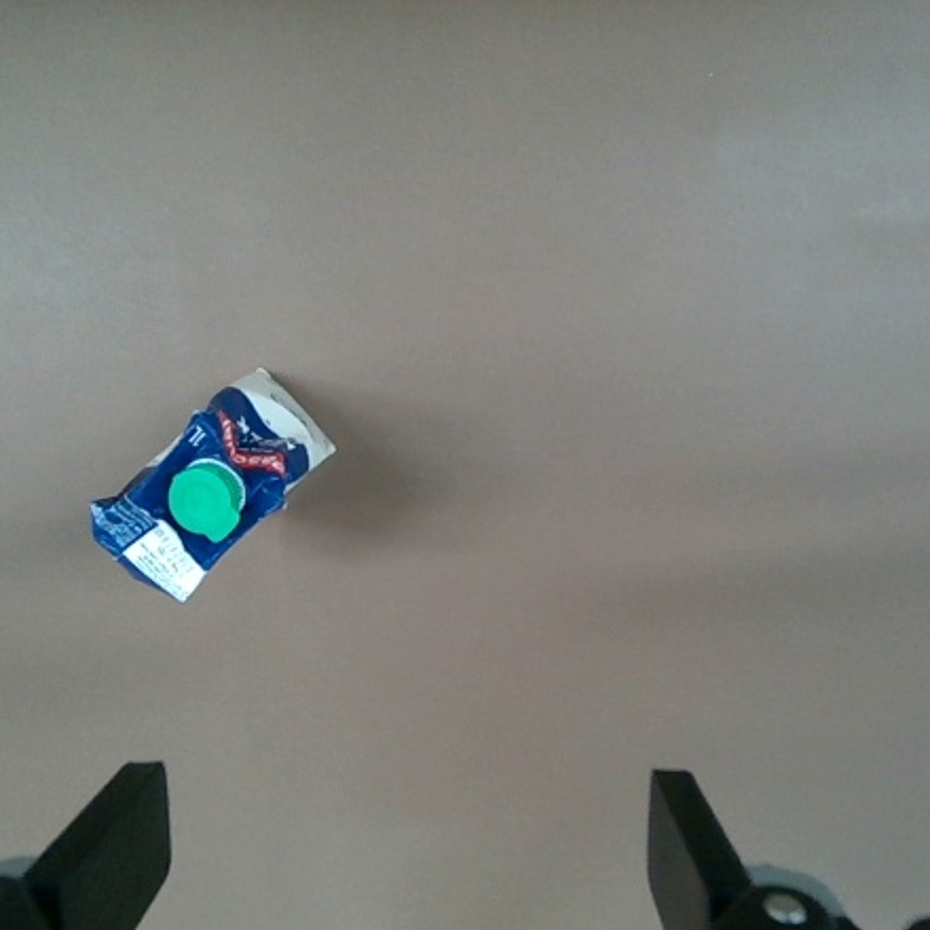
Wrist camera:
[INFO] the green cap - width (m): 0.034
